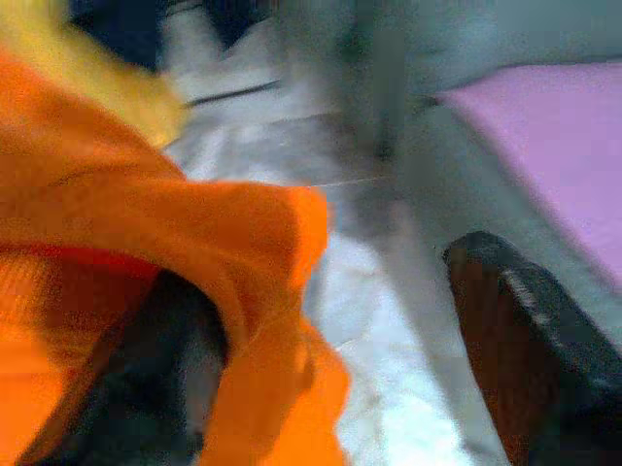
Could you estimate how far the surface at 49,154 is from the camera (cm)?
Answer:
8 centimeters
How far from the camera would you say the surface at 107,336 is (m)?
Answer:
0.06 meters
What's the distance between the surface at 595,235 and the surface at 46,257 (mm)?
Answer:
528 millimeters
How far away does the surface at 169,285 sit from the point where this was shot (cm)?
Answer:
7 centimeters
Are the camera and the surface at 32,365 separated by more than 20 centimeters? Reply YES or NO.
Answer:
NO
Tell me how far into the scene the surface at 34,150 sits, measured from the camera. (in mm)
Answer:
84 millimeters
